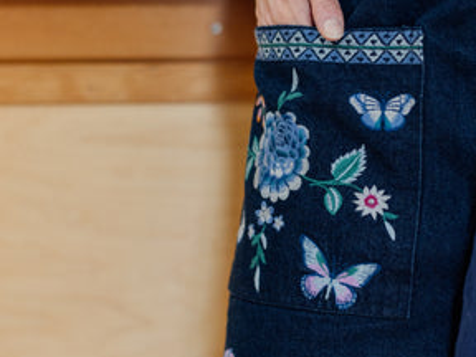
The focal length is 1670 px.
the apron pocket seen at (333, 172) long side (centimeters): 22
width across the apron pocket seen at (333, 172) (centimeters): 14
